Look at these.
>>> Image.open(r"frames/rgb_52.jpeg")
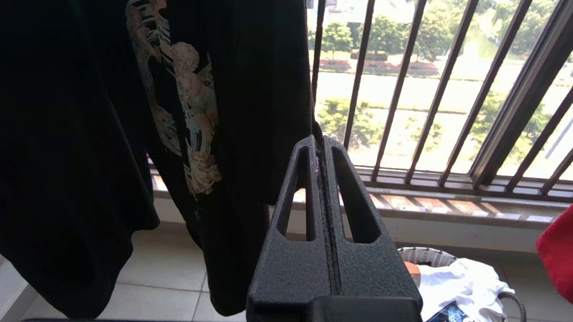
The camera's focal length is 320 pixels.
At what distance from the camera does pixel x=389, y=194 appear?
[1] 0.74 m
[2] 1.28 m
[2]
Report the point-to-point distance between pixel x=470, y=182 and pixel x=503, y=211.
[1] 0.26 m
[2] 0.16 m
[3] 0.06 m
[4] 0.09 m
[2]
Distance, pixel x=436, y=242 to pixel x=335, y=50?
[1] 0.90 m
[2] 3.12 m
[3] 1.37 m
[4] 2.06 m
[1]
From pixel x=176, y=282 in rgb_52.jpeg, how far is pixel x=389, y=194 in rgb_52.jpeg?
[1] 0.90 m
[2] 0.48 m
[1]
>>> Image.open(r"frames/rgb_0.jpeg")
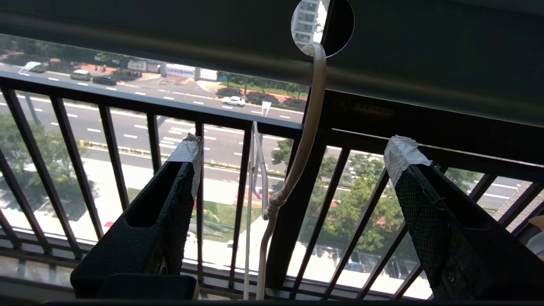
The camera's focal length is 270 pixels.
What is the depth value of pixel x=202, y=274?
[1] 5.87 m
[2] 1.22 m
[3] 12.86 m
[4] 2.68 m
[2]
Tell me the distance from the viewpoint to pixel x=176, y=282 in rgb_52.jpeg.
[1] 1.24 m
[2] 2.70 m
[1]
